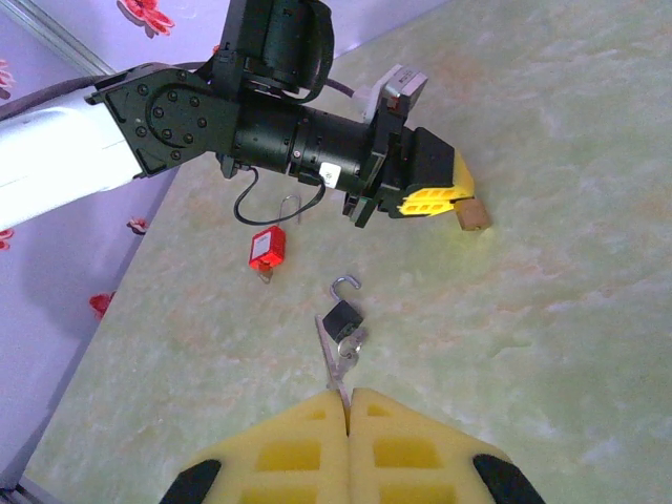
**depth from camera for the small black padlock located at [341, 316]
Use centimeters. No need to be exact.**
37 cm

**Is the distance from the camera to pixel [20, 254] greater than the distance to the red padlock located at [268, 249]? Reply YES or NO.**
YES

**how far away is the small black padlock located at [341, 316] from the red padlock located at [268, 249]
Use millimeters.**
147 mm

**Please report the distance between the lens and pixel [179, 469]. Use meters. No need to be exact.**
0.41 m

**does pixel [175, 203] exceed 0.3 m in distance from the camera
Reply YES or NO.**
YES

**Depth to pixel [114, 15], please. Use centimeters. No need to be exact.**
71 cm

